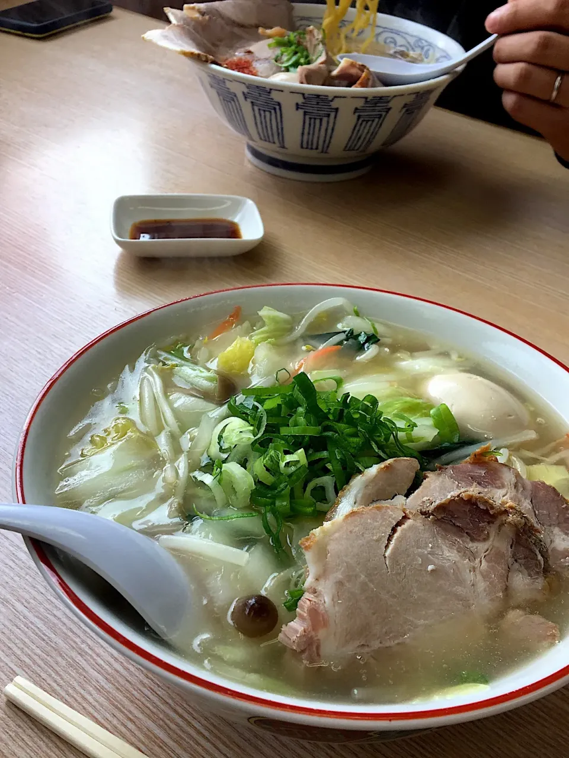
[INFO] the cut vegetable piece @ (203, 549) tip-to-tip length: 36 mm
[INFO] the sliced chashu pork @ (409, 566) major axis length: 96 mm
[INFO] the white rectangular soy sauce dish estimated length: 95 mm
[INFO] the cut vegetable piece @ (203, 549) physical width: 7 mm
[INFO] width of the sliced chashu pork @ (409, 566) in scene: 59 mm
